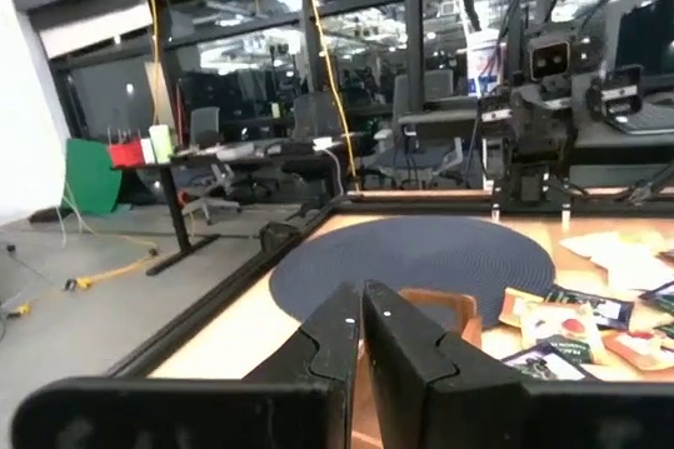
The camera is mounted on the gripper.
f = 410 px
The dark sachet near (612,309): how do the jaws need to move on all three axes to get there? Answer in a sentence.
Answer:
For the tool tip to get to the dark sachet near (612,309), move it 11.0 inches to the right, 6.3 inches down and 10.1 inches forward.
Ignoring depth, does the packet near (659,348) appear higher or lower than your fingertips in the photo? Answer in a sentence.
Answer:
The packet near (659,348) is lower in the photo.
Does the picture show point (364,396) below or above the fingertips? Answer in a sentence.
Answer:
In the picture, point (364,396) is below the fingertips.
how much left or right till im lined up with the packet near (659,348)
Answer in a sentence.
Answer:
The left/right displacement of the packet near (659,348) relative to the tool tip is 10.7 inches to the right.
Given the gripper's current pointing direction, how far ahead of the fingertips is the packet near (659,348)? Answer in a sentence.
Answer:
The packet near (659,348) lies ahead of the gripper tips, along the gripper axis, by 7.4 inches.
